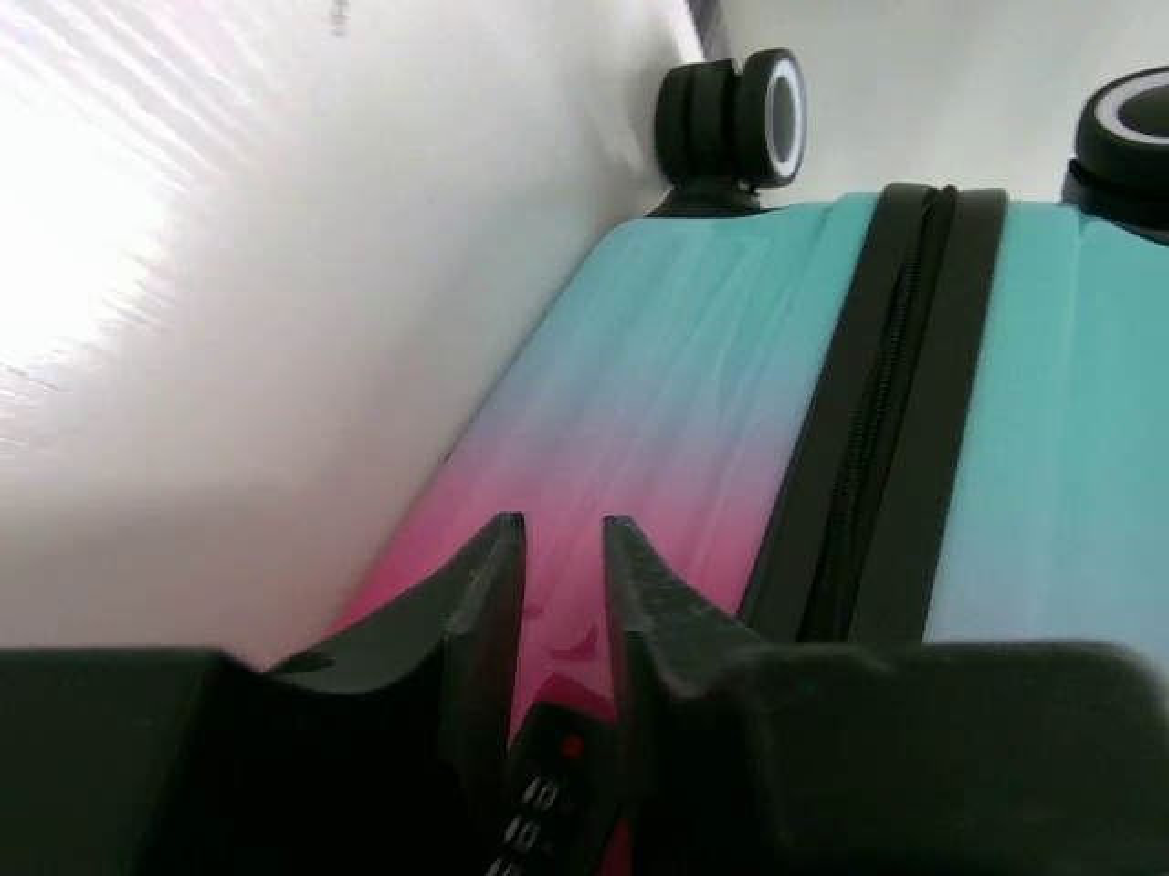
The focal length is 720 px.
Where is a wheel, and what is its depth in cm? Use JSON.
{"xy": [769, 101], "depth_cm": 28.9}
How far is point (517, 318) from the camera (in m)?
0.240
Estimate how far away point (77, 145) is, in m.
0.116
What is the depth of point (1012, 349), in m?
0.186
